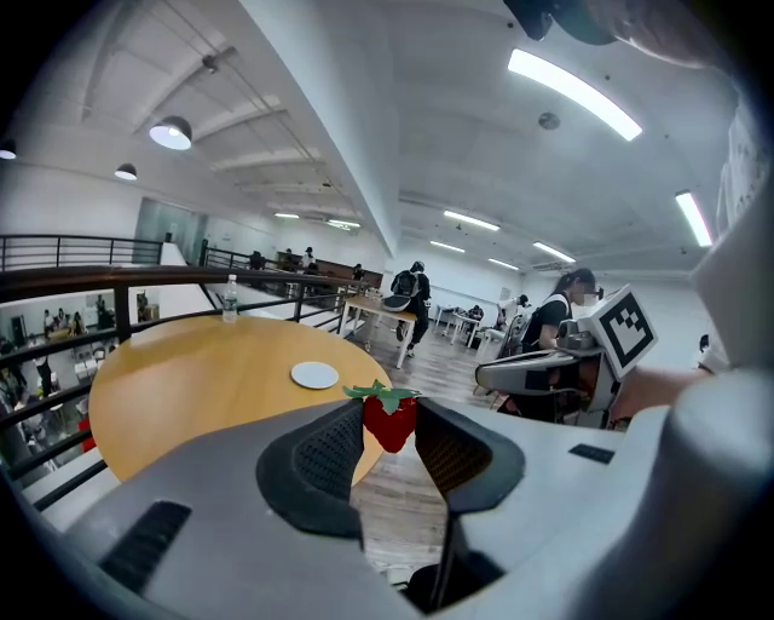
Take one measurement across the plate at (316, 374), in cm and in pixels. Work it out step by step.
True size ≈ 16.1 cm
Opposite edges: (290, 375), (339, 375)
Apparent size = 339 - 290 = 49 px
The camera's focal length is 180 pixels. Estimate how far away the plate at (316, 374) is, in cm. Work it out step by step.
Distance = focal length · true size / apparent size = 180 · 16.1 / 49 = 59.1 cm
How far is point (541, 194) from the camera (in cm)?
266.8
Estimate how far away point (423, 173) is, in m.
3.402
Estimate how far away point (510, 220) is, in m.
4.062
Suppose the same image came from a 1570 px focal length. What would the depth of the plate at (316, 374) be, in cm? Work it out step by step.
Distance = focal length · true size / apparent size = 1570 · 16.1 / 49 = 515.9 cm
